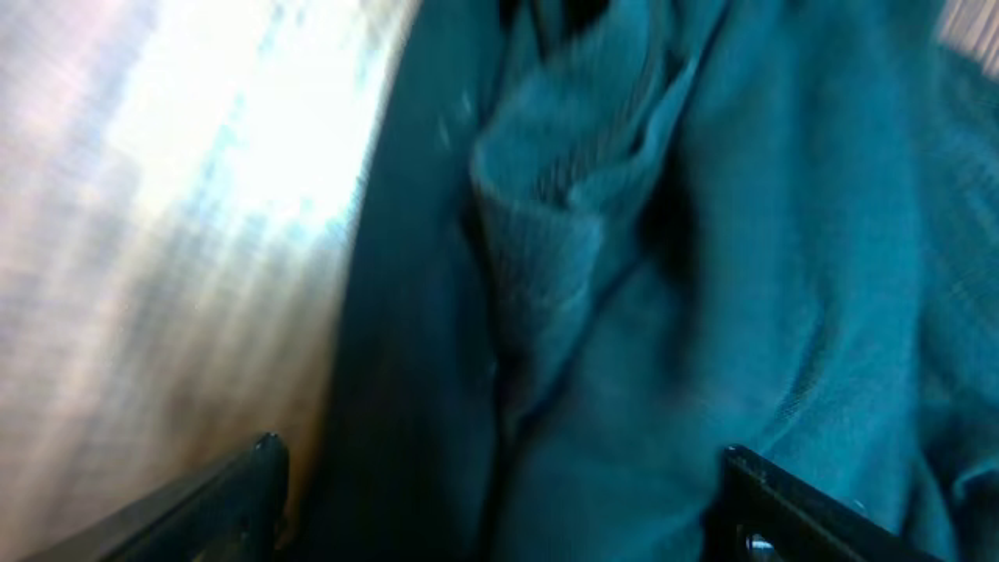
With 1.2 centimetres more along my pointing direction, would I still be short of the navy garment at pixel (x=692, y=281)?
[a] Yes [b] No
[a] Yes
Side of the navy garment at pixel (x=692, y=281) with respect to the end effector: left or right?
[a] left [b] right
[b] right
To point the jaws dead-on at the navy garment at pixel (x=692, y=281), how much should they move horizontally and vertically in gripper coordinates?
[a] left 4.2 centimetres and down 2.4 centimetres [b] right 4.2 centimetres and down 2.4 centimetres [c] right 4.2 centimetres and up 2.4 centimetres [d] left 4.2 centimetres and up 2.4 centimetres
[c] right 4.2 centimetres and up 2.4 centimetres
